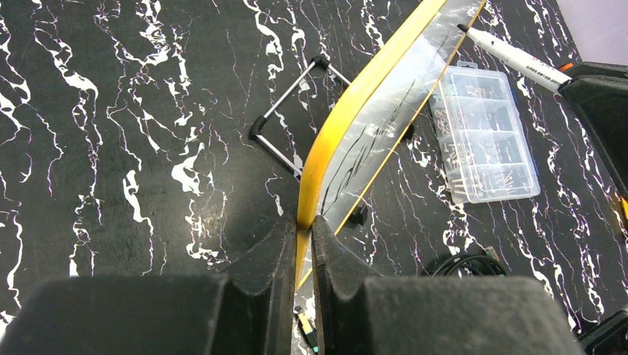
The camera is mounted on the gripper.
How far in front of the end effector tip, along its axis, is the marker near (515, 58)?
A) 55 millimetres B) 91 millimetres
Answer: B)
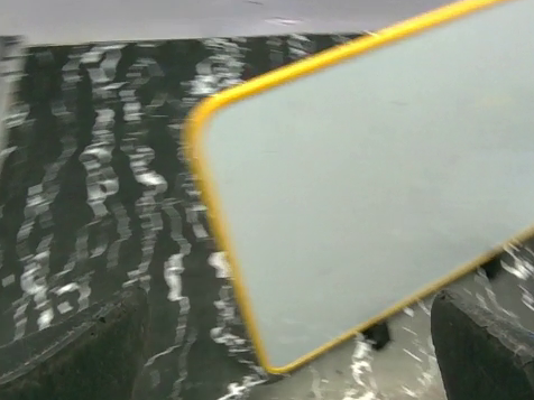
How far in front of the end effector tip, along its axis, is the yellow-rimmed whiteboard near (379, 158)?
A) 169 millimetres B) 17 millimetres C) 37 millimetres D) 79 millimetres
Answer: A)
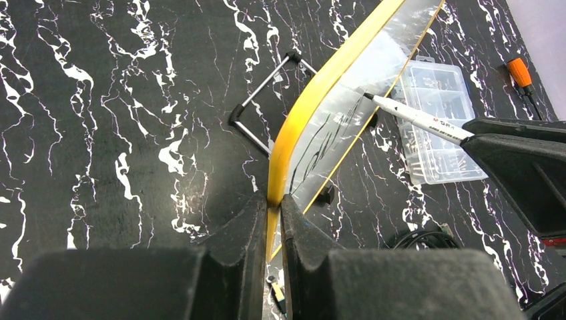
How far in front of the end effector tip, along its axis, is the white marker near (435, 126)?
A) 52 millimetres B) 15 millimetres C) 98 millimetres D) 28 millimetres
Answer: A)
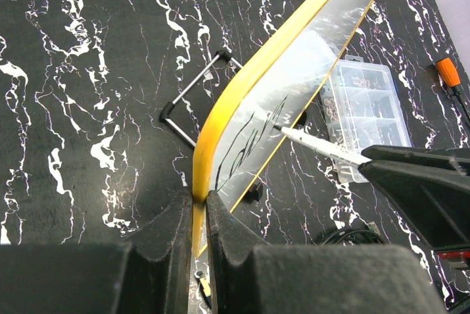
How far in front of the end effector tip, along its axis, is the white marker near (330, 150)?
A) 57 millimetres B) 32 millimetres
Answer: A)
